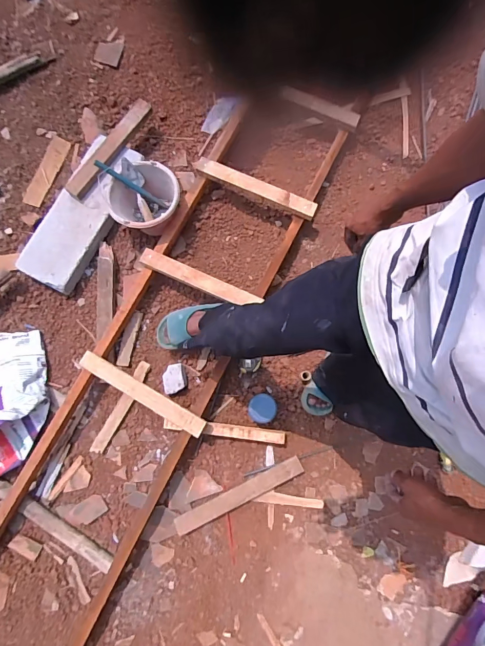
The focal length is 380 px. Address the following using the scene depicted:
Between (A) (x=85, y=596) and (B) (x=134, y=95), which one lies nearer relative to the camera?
(A) (x=85, y=596)

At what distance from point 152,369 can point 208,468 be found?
0.41 metres

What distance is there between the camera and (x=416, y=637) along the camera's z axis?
1.22 m

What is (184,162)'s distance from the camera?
153.3 cm

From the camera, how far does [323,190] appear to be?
1.49 metres

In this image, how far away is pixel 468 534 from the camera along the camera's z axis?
479 mm

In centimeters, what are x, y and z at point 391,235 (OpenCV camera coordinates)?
(19.4, -11.4, 48.9)

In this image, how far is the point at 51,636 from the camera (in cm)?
120.7

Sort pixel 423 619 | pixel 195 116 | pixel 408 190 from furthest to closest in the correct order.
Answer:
pixel 195 116
pixel 423 619
pixel 408 190

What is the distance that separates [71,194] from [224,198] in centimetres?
57.0

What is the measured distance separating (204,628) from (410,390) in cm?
121.4

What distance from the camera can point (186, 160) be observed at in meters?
1.54

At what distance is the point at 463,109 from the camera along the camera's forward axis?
1.54m

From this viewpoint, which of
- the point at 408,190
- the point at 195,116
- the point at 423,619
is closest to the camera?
the point at 408,190

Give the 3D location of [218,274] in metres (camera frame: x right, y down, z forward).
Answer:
(-0.092, -0.187, 1.453)

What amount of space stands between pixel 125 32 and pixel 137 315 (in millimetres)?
1254

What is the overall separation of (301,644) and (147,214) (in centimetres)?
157.8

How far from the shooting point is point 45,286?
1432 millimetres

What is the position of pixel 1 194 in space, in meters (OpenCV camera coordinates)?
(-0.955, -0.508, 1.488)

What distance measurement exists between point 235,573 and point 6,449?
878 mm

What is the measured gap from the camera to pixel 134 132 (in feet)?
4.89

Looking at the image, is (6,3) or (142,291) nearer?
(142,291)

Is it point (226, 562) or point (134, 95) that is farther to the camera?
point (134, 95)
